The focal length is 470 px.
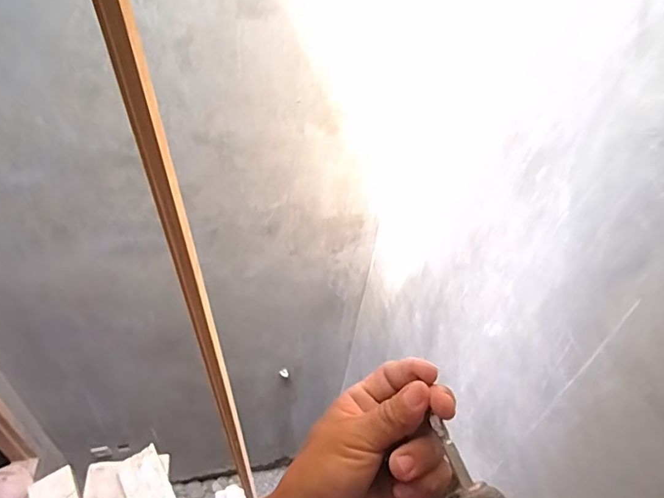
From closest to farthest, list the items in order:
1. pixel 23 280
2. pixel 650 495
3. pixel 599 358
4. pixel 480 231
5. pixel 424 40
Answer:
1. pixel 650 495
2. pixel 599 358
3. pixel 480 231
4. pixel 424 40
5. pixel 23 280

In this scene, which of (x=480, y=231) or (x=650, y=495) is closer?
(x=650, y=495)

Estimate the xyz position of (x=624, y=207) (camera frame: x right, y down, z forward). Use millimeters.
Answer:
(358, -51, 584)

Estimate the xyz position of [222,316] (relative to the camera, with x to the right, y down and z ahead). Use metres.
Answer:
(-0.406, 0.248, 1.720)

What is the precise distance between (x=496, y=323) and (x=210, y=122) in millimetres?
830

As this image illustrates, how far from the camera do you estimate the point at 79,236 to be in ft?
4.519

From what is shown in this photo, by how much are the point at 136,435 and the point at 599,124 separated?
92.25 inches

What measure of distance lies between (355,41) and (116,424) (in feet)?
6.490

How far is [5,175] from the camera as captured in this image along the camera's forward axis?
1203 millimetres

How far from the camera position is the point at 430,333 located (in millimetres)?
1184

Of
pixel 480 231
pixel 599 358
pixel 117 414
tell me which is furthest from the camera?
pixel 117 414

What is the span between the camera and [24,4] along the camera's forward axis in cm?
92.9

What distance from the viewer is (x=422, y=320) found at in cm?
124.4

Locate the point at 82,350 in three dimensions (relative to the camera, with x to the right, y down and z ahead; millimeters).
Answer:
(-963, 392, 1773)

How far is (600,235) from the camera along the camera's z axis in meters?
0.623

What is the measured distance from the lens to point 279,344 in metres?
1.934

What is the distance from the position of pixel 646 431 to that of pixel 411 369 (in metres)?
0.448

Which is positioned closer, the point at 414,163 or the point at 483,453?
the point at 483,453

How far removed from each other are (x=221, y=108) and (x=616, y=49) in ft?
2.834

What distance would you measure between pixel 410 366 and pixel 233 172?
1101 mm

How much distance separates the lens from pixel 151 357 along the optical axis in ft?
6.202

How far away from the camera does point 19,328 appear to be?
1.712 m

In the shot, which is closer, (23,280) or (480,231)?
(480,231)
